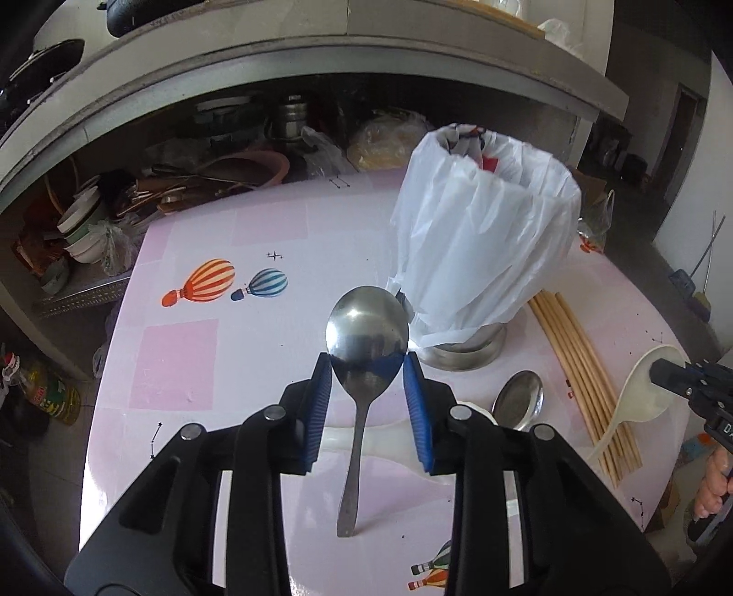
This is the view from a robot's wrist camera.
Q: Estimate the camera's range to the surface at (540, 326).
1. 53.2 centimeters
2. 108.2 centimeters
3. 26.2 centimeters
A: 3.
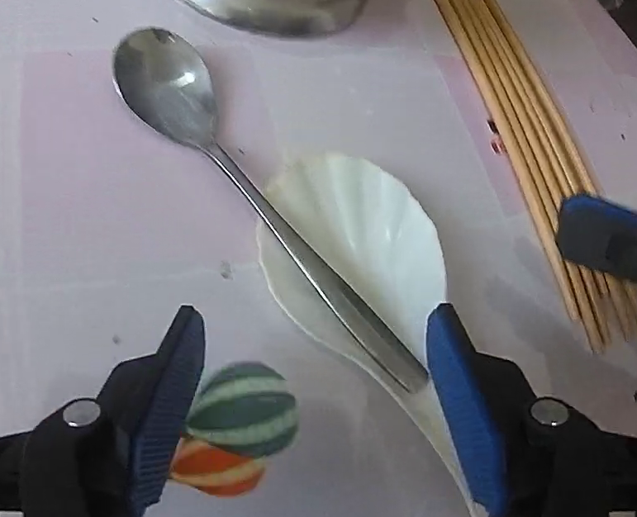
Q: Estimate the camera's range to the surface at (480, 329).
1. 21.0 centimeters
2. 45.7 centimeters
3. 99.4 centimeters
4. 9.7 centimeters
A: 1.
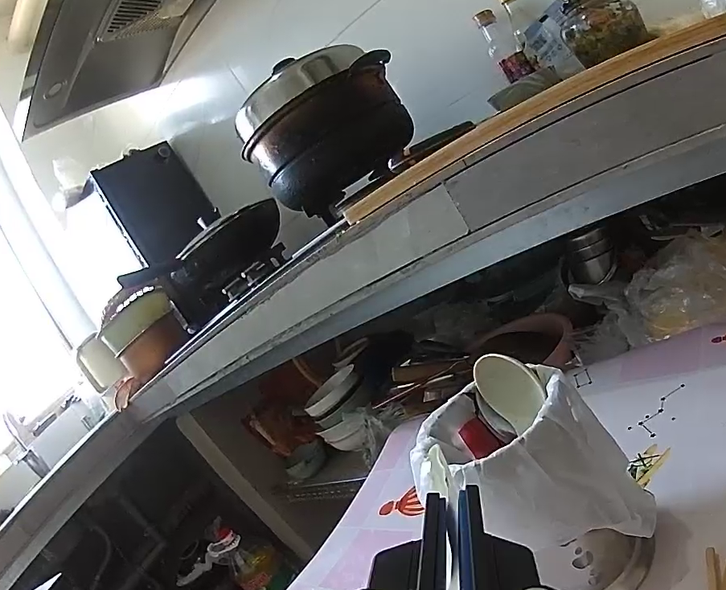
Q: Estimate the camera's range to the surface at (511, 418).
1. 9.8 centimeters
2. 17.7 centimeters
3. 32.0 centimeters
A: 3.
